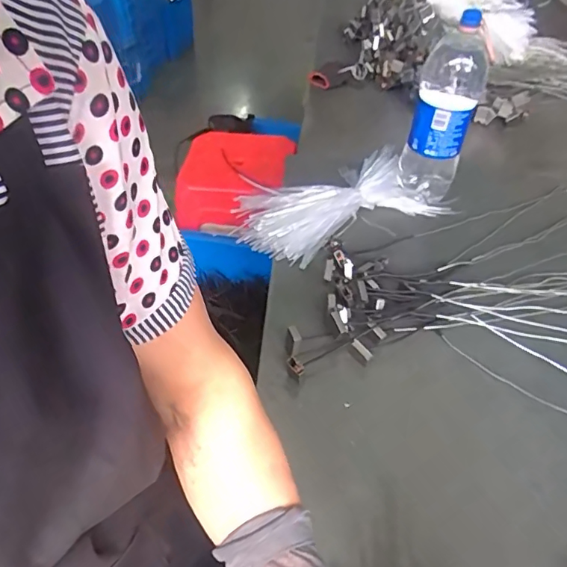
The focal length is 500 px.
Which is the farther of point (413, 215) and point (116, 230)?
point (413, 215)

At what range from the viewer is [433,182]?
1.043 meters

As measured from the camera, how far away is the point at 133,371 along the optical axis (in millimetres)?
261

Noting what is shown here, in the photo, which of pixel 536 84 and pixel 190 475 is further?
pixel 536 84

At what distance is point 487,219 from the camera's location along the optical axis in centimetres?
101.7

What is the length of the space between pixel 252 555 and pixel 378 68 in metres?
1.384

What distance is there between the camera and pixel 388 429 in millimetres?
607

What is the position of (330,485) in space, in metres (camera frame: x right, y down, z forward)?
(0.054, 0.233, 0.572)

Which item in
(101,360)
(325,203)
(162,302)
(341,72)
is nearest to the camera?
(101,360)

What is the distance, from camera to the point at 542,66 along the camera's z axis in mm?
1603

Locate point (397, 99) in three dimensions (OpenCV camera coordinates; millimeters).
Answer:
(312, -504, 1393)

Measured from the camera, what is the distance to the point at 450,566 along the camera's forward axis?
501 millimetres

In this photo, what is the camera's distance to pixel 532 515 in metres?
0.526

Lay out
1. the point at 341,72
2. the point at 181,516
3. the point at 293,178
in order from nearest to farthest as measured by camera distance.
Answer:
the point at 181,516
the point at 293,178
the point at 341,72

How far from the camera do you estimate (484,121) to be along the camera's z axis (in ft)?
4.259

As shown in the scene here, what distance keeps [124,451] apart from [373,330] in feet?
1.589

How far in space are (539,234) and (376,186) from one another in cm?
33.0

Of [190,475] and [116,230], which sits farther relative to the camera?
[190,475]

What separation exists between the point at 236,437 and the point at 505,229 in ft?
2.710

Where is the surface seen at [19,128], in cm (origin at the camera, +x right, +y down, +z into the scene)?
(-10.6, -6.2, 20.4)

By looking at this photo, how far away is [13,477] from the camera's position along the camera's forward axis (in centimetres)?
22.5

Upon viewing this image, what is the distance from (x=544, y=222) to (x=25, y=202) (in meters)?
1.009

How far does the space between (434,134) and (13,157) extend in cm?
80.5
